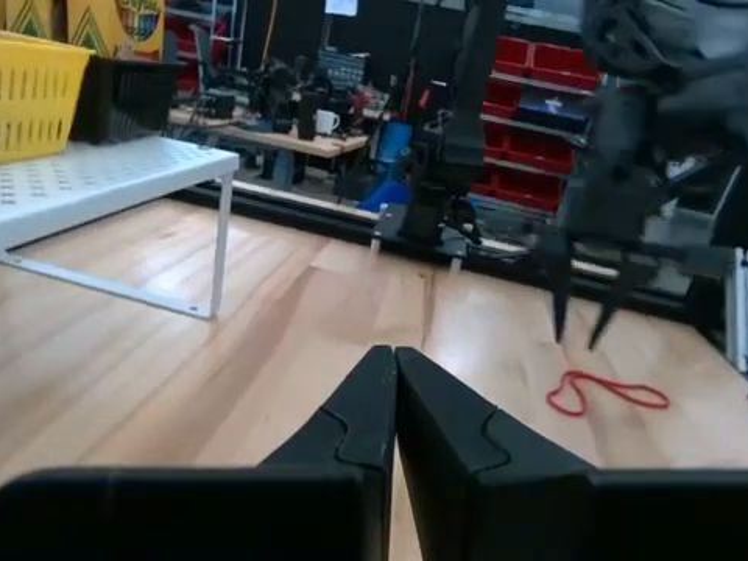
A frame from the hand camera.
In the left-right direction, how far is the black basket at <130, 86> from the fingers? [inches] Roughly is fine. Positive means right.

-6

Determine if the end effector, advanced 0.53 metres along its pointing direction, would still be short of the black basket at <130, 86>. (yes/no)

no

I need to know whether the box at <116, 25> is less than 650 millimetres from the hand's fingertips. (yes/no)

yes

